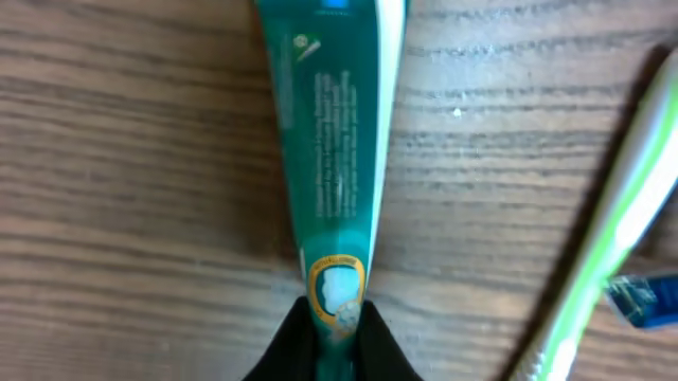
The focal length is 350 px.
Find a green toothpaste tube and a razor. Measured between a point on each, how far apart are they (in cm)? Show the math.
Green toothpaste tube: pixel (334, 138), depth ≈ 7.4 cm
Razor: pixel (646, 298), depth ≈ 9.4 cm
Difference across the image ≈ 9.5 cm
Depth difference = 9.4 - 7.4 = 2.0 cm
Straight-line distance = sqrt(difference across the image^2 + depth difference^2) = sqrt(9.5^2 + 2.0^2) = 9.7 cm
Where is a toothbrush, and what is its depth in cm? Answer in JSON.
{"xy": [614, 233], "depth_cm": 9.5}
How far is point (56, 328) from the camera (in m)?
0.116
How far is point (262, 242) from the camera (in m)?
0.104
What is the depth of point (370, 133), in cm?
7.5
